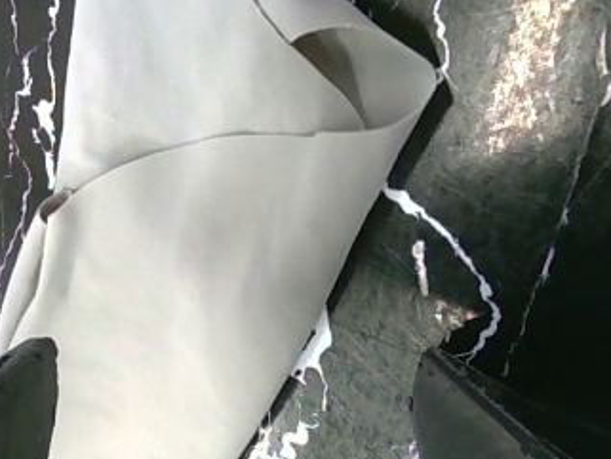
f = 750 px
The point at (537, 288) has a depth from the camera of 13.5 centimetres.
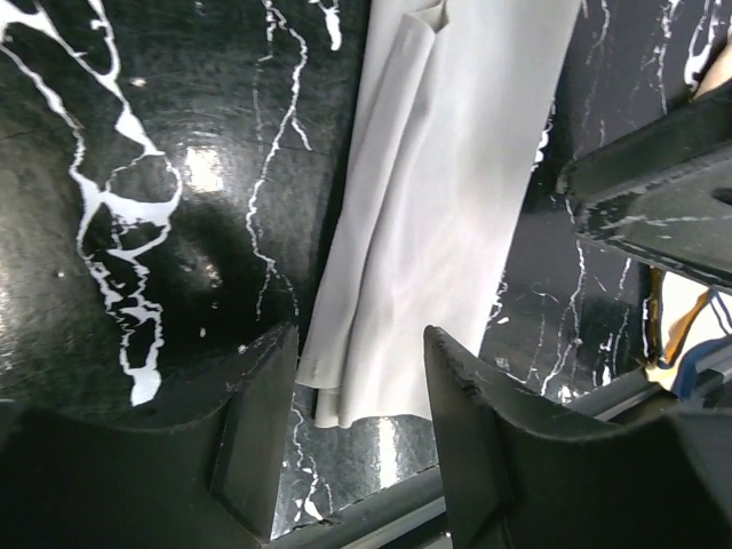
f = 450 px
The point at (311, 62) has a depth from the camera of 13.6 centimetres.
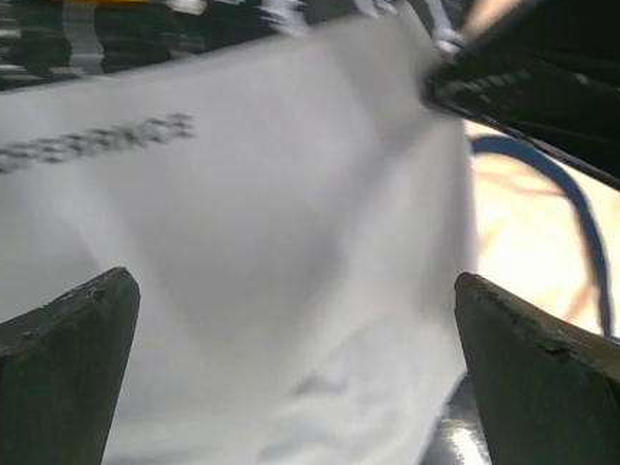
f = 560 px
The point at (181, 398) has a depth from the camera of 19.0 centimetres.
